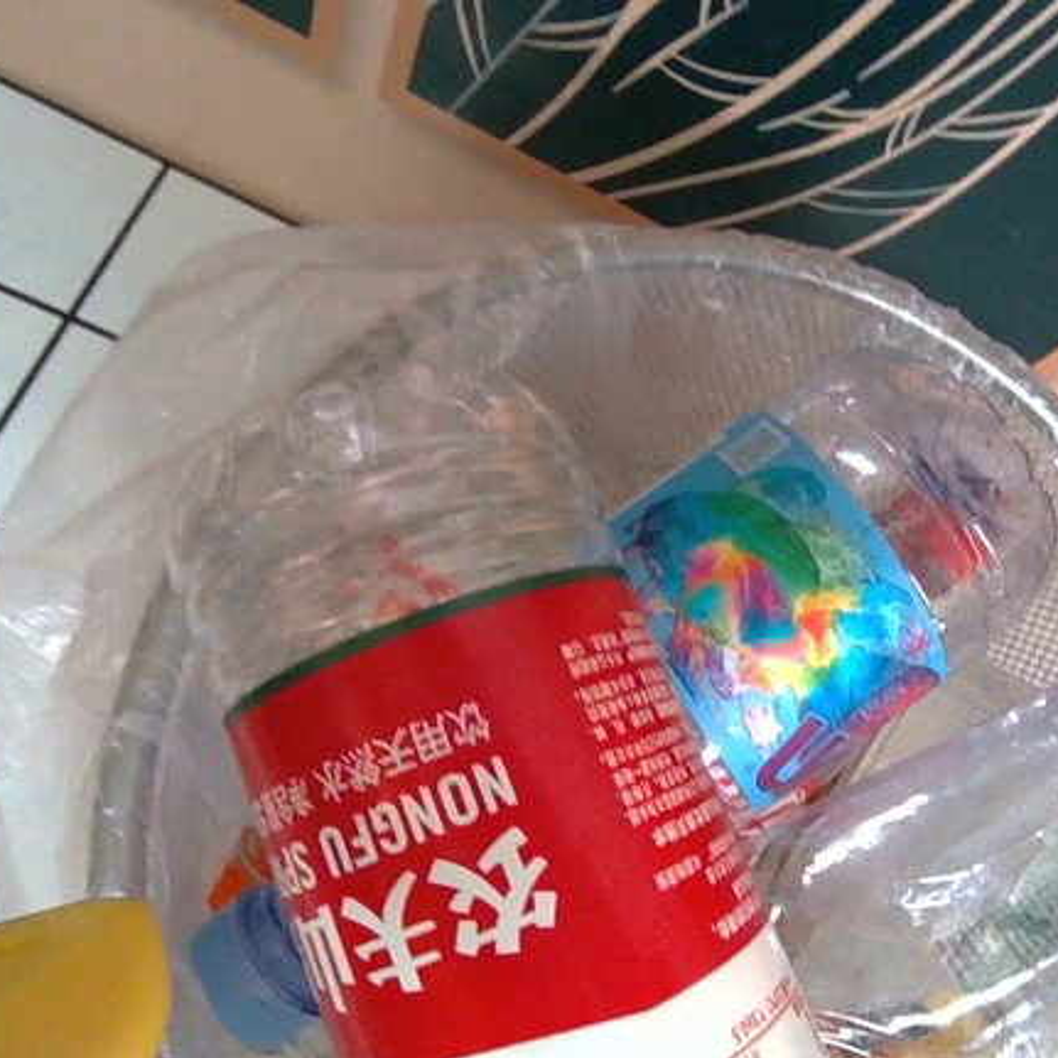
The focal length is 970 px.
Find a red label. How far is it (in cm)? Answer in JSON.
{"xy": [504, 857], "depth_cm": 11.3}
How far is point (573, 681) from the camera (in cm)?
12.3
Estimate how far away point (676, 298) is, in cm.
23.8
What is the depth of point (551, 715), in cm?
12.0
